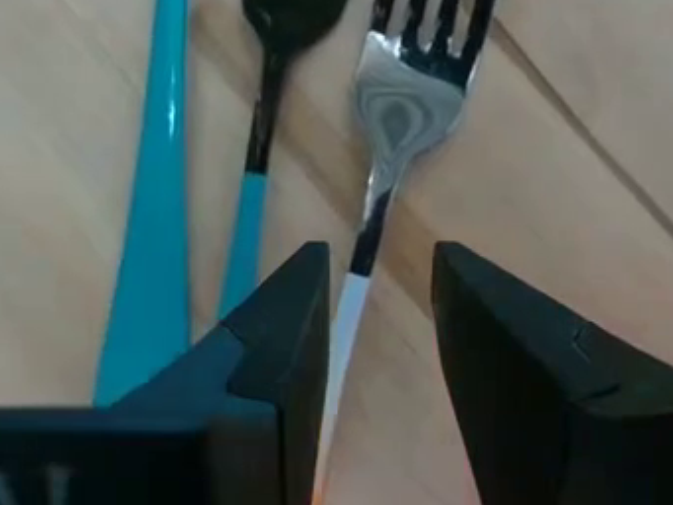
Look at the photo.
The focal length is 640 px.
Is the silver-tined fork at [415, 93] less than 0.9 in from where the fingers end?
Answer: No
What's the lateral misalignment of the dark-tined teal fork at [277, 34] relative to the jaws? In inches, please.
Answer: left by 0.9
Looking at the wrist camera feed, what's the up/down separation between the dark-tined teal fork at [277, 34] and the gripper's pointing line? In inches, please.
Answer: up by 1.4
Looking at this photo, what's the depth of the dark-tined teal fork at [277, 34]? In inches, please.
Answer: 5.1
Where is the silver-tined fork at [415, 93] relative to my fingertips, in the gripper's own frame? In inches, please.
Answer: right by 0.2, up by 1.0, forward by 1.1
